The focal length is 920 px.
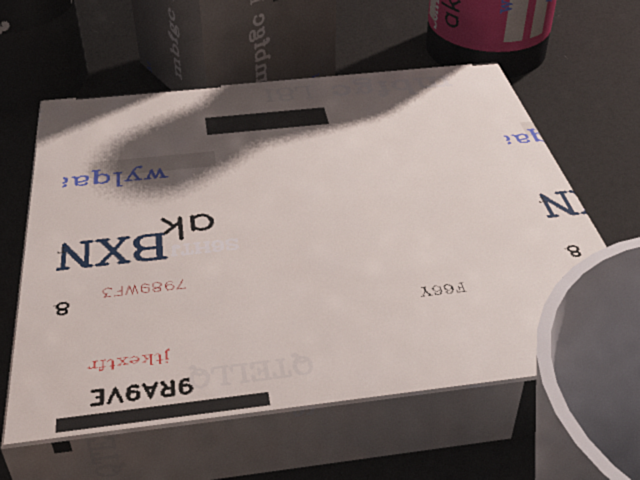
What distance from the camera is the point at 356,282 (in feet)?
0.97

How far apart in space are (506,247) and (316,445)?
3.72 inches

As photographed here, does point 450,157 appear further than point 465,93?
No

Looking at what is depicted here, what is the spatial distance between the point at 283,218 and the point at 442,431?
9.3cm

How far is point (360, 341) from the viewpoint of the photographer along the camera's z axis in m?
0.28

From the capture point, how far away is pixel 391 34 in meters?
0.47

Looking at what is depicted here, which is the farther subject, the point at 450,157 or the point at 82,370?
the point at 450,157

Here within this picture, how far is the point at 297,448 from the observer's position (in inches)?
10.64

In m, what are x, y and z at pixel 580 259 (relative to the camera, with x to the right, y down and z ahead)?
(0.087, 0.006, 0.304)

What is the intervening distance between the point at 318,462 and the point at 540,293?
8.8cm

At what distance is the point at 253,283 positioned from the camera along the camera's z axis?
295 mm

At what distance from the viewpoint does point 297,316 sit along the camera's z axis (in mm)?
285

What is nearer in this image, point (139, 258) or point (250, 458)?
point (250, 458)

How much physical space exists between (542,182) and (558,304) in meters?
0.14

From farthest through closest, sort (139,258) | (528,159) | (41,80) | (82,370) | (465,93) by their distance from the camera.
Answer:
(41,80), (465,93), (528,159), (139,258), (82,370)

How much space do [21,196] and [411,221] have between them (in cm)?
16.4

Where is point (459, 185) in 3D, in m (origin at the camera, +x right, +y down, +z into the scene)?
(0.051, -0.020, 0.334)

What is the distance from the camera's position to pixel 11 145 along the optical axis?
1.316ft

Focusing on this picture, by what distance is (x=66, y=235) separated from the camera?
1.025ft

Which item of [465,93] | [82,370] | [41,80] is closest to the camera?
[82,370]

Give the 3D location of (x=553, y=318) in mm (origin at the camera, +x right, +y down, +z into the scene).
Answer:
(52, 17, 203)

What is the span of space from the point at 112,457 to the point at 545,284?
0.14 meters

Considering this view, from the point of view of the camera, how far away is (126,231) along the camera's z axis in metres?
0.31
